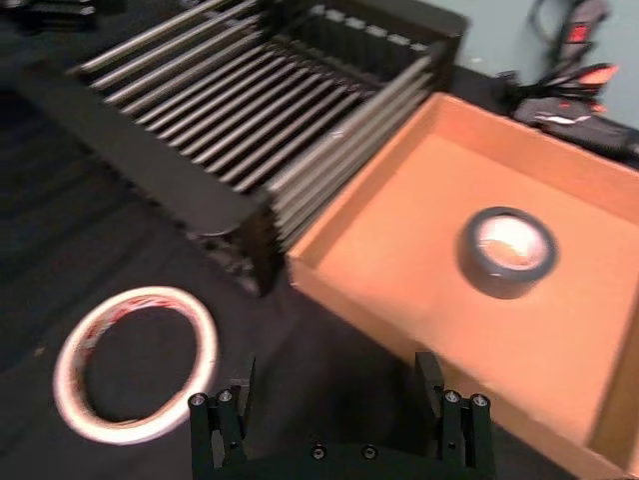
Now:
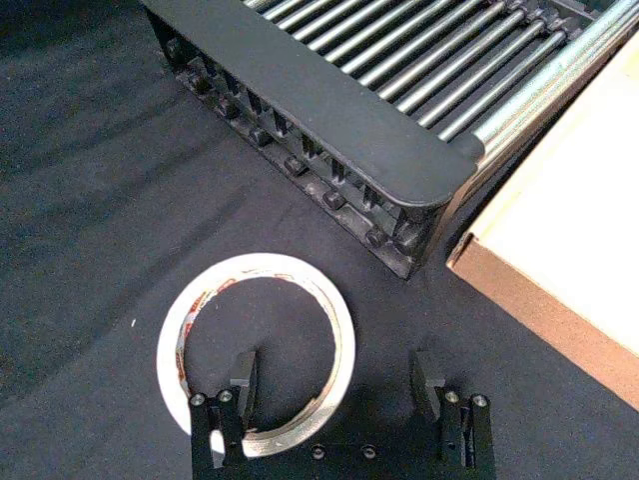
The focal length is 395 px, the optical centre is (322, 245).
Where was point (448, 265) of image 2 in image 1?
[292, 284]
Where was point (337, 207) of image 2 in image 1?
[209, 247]
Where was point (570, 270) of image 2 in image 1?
[385, 279]
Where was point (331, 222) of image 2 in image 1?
[207, 260]
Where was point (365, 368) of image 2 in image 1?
[225, 367]
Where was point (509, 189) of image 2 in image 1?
[320, 222]
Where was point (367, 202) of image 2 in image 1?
[224, 241]
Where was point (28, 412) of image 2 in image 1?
out of view
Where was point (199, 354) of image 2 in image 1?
[94, 370]
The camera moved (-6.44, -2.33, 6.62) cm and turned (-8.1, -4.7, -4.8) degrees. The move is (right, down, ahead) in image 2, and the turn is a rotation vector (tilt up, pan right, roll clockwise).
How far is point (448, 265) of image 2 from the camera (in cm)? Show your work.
In image 1: (292, 284)
Lens distortion: small
With the camera's turn undone = (292, 284) rotated by (8.1, 4.7, 4.8) degrees = (324, 227)
Disparity in x = 324 - 448 = -124 px
Pixels from centre = 324 - 322 = 2 px
Depth = (focal length * move right - pixels from centre * move ahead) / disparity = (395 * (-6.44) - 2 * 6.62) / (-124) = (-2543.8 - 13.24) / (-124) = -2557.04 / (-124) = 20.6 cm
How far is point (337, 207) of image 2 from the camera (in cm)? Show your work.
In image 1: (209, 247)
Lens distortion: small
With the camera's turn undone = (209, 247) rotated by (8.1, 4.7, 4.8) degrees = (245, 183)
Disparity in x = 245 - 337 = -92 px
Pixels from centre = 245 - 322 = -77 px
Depth = (focal length * move right - pixels from centre * move ahead) / disparity = (395 * (-6.44) - (-77) * 6.62) / (-92) = (-2543.8 - (-509.74)) / (-92) = -2034.06 / (-92) = 22.1 cm
